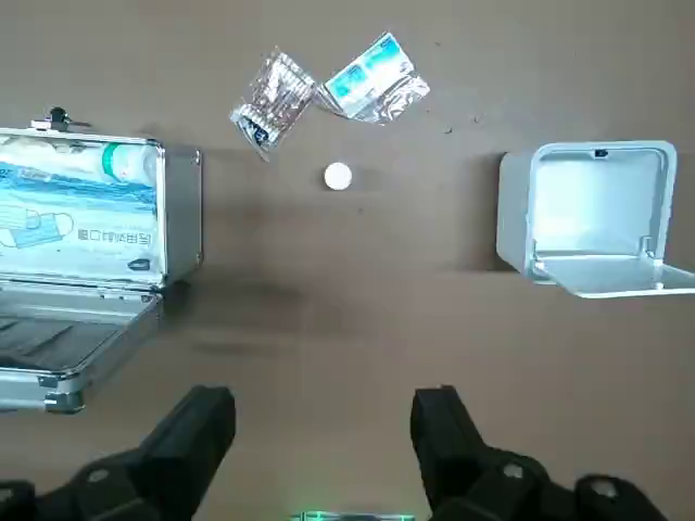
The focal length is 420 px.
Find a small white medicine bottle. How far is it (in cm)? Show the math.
Pixel: (338, 177)
Edge pixels: (324, 176), (352, 176)
Size in pixels = 352 - 324 = 28 px
Actual size ≈ 3.6 cm
Distance from the camera = focal length × actual size / size in pixels = 420 × 3.6 / 28 = 54.0 cm
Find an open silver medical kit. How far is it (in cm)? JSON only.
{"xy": [81, 217], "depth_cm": 44.5}
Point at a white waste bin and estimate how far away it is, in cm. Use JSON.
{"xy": [592, 228], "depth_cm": 54.4}
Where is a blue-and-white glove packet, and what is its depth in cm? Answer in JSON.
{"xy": [375, 81], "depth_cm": 51.6}
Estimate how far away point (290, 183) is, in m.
0.55
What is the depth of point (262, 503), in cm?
65.9
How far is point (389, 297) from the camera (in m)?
0.58
